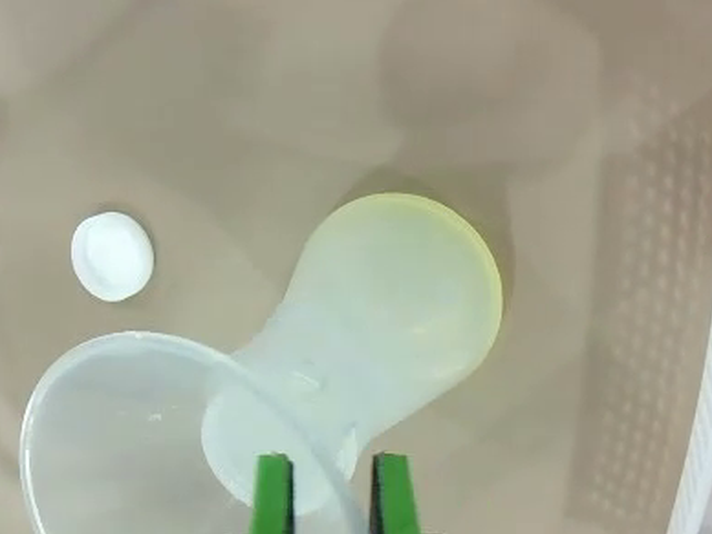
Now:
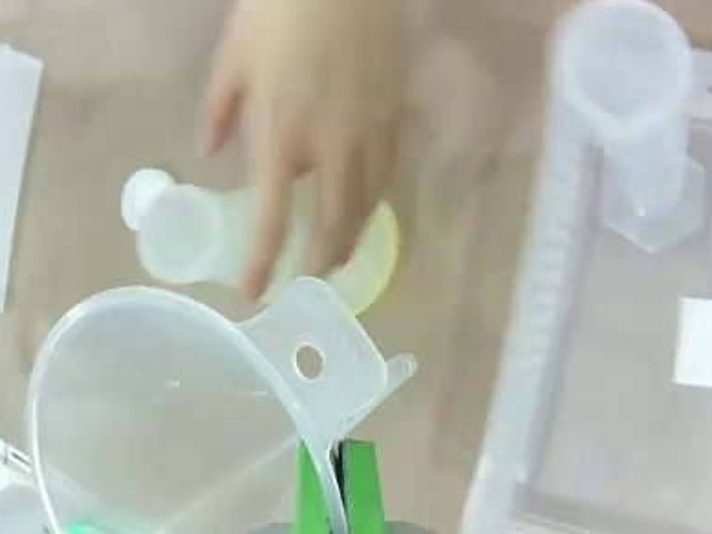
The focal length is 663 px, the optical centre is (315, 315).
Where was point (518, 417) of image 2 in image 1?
[694, 490]
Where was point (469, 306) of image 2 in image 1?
[599, 347]
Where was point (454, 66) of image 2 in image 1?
[538, 25]
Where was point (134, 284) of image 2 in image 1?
[117, 361]
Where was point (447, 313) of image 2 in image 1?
[571, 359]
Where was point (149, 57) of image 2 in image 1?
[55, 55]
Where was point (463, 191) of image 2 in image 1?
[577, 201]
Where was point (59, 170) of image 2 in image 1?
out of view
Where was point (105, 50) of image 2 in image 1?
out of view
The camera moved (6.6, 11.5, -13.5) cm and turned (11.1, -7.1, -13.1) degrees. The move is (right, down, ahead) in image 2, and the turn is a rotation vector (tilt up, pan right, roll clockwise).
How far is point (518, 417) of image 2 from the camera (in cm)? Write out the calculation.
Same point in image 1: (694, 490)
Lens distortion: too large to triangulate
Depth ≈ 35.8 cm
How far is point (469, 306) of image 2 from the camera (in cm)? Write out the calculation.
Same point in image 1: (599, 347)
Lens distortion: too large to triangulate
Depth ≈ 41.4 cm
